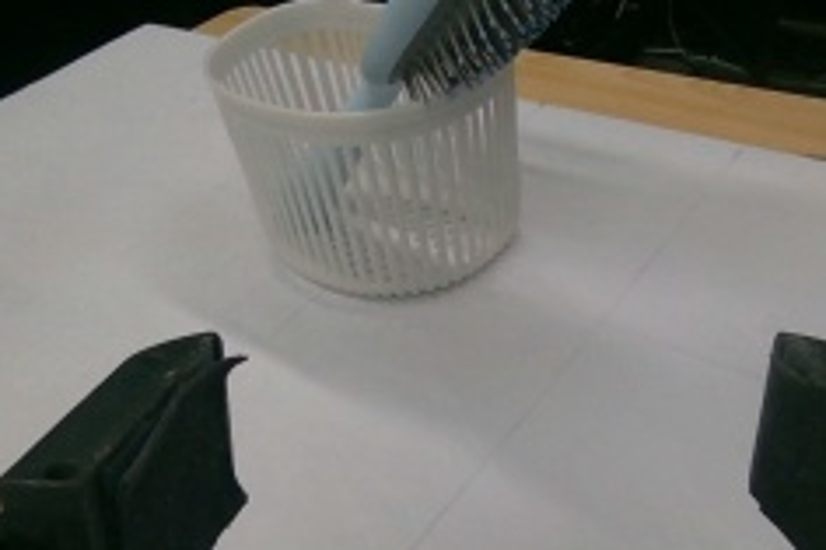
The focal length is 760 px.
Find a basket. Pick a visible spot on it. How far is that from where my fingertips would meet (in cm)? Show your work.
Where the fingertips would meet: at (492, 404), depth ≈ 11.2 cm
Basket: at (386, 187), depth ≈ 29.0 cm
Ahead = object depth − fingertip depth = 29.0 − 11.2 = 17.8 cm
Right of the fingertips ≈ -2.6 cm
Down from the fingertips ≈ -7.2 cm
Straight-line distance = √(ahead² + right² + down²) = √(17.8² + (-2.6)² + (-7.2)²) = 19.4 cm
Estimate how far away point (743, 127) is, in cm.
43.6
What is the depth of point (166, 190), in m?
0.440
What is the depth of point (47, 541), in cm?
6.6
